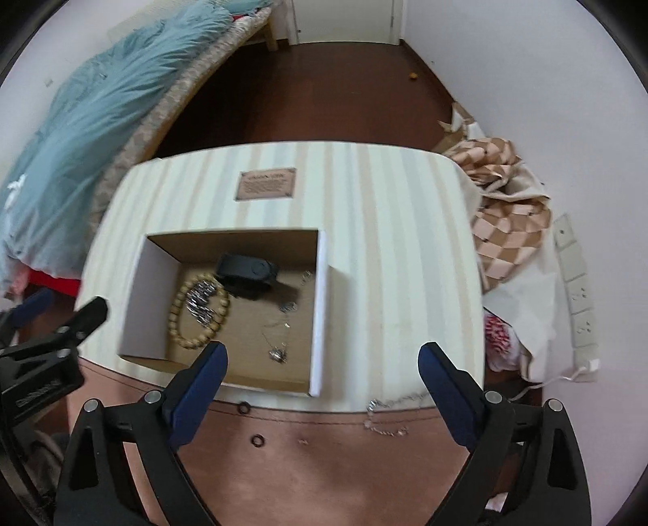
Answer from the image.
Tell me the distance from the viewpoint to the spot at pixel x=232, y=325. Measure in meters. 0.233
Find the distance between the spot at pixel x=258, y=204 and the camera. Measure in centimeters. 28.2
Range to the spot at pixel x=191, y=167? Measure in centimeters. 31.7
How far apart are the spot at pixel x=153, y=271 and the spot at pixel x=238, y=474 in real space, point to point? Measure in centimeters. 22.4
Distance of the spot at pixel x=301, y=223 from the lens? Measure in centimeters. 26.9
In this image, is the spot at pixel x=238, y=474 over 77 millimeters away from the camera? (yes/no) yes
